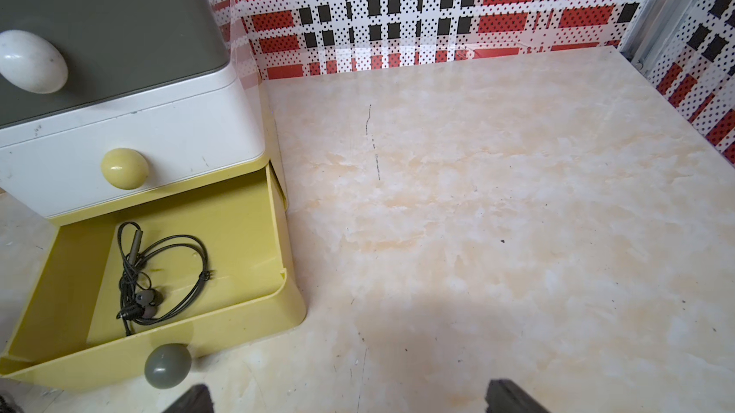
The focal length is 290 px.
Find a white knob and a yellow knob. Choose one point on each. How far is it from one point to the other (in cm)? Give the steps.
White knob: pixel (29, 60), depth ≈ 15.6 cm
Yellow knob: pixel (124, 167), depth ≈ 21.3 cm
Gap across the image ≈ 4.1 cm
Depth gap = 21.3 - 15.6 = 5.7 cm
Straight-line distance = √(gap across the image² + depth gap²) = √(4.1² + 5.7²) = 7.0 cm
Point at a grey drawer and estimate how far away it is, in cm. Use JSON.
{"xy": [135, 37], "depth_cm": 17.7}
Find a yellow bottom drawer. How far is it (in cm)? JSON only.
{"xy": [46, 349], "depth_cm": 22.4}
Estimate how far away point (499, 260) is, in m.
0.260
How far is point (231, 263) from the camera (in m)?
0.287
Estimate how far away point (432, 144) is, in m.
0.359
